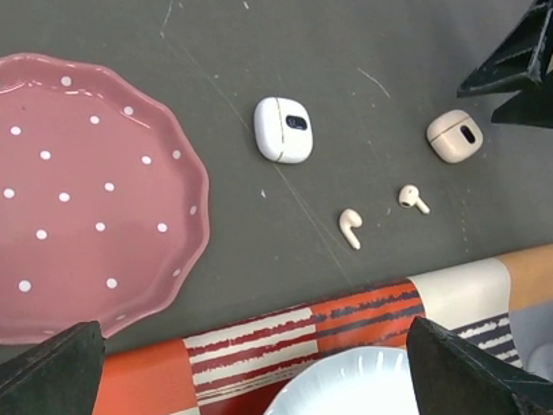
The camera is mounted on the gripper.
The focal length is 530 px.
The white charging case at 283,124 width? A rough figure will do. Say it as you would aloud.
four centimetres
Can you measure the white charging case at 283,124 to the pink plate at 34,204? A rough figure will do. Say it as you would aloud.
nineteen centimetres
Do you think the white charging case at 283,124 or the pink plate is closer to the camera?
the pink plate
